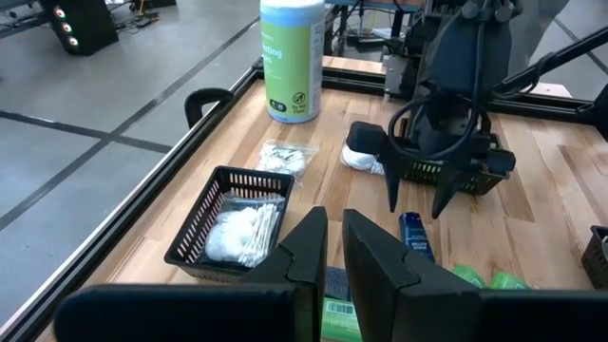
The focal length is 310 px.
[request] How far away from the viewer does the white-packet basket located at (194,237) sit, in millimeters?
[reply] 373 mm
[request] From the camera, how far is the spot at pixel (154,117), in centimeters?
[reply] 225.5 cm
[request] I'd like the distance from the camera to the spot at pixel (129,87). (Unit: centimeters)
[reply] 260.5 cm
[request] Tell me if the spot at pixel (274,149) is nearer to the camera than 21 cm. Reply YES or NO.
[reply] NO
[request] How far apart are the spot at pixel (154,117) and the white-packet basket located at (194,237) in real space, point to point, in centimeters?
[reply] 217.9 cm
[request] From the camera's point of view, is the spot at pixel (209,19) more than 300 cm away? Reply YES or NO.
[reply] YES
